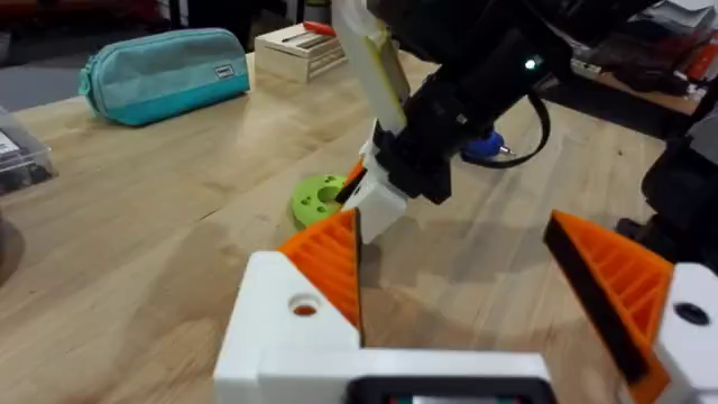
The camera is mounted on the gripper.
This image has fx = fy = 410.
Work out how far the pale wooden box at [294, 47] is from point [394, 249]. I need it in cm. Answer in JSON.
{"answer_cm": 45.2}
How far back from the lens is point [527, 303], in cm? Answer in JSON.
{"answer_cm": 39.3}
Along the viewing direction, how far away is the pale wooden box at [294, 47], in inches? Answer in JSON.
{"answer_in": 27.9}
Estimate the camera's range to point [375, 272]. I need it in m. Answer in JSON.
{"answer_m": 0.392}
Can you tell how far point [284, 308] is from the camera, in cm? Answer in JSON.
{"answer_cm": 10.7}
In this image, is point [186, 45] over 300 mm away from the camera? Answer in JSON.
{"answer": true}
